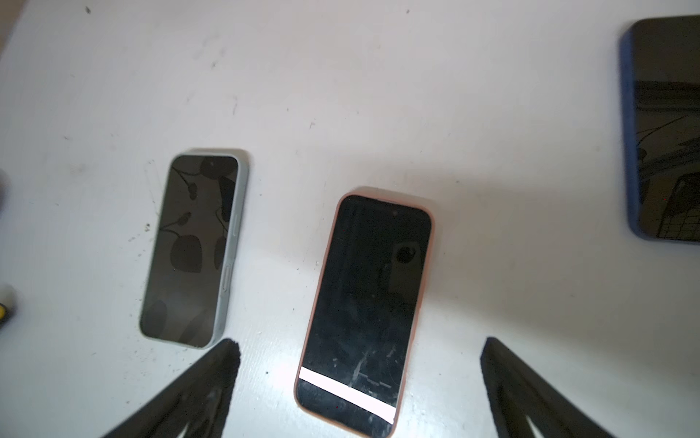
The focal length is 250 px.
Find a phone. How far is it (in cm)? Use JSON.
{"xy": [348, 385], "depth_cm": 16.8}
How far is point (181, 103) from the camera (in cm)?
24.6
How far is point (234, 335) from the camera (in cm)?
19.6
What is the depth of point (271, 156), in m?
0.218
